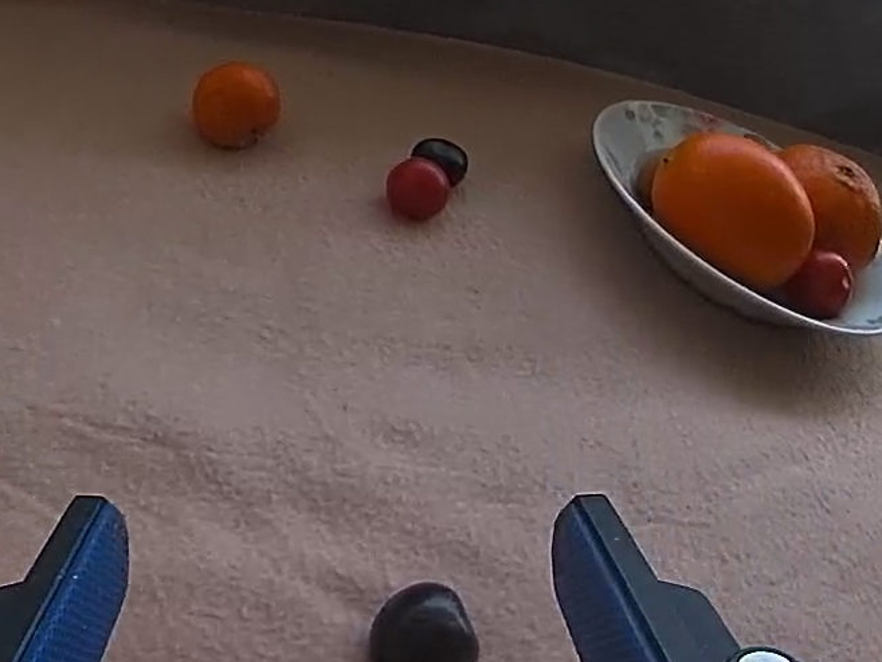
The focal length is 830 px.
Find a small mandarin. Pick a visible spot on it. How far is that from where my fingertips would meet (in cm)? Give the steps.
Where the fingertips would meet: at (340, 510), depth ≈ 13.1 cm
Small mandarin: at (235, 101), depth ≈ 32.8 cm
Forward = object depth − fingertip depth = 32.8 − 13.1 = 19.7 cm
Right of the fingertips ≈ -4.3 cm
Down from the fingertips ≈ -11.4 cm
Distance = √(forward² + right² + down²) = √(19.7² + (-4.3)² + (-11.4)²) = 23.2 cm
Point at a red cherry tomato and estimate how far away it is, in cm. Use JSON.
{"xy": [419, 190], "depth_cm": 32.6}
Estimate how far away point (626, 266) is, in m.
0.345
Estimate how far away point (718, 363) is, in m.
0.308
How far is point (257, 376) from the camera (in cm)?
24.8
